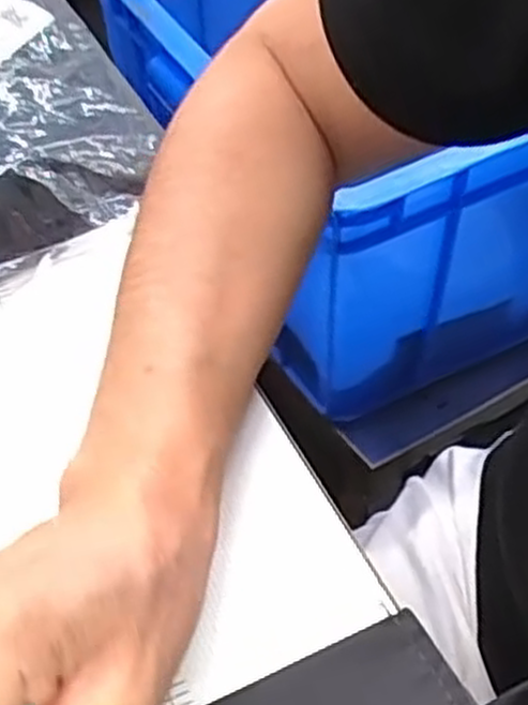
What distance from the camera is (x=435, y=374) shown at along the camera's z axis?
0.625m

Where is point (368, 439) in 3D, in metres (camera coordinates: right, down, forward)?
(0.073, 0.062, 0.603)

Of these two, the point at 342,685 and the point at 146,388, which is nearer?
the point at 342,685

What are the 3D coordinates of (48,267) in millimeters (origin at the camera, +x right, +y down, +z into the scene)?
(-88, -34, 350)

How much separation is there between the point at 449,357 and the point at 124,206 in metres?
0.325

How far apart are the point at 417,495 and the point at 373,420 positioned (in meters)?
0.135

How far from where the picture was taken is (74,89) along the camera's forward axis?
391mm

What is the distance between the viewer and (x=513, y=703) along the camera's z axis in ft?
0.698

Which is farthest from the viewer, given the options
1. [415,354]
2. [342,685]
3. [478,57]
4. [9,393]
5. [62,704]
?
[415,354]

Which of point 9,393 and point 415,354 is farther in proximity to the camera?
point 415,354

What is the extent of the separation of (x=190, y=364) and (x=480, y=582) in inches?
9.21

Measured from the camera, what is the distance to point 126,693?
0.607 feet

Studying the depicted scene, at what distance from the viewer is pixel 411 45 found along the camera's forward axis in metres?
0.292

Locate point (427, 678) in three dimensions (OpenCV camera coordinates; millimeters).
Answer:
(45, 90, 230)

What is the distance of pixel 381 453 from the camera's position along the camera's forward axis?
597 mm

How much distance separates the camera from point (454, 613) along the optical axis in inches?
16.62

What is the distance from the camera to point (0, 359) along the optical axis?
1.143ft

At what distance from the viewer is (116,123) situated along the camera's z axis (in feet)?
1.272

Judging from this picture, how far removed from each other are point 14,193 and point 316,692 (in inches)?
8.89

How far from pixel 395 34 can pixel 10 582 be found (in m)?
0.212

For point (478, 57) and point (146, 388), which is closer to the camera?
point (146, 388)

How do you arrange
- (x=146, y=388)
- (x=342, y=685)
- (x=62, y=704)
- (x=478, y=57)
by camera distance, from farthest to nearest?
(x=478, y=57) > (x=146, y=388) > (x=342, y=685) > (x=62, y=704)

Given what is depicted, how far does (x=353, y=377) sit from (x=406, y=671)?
14.82 inches
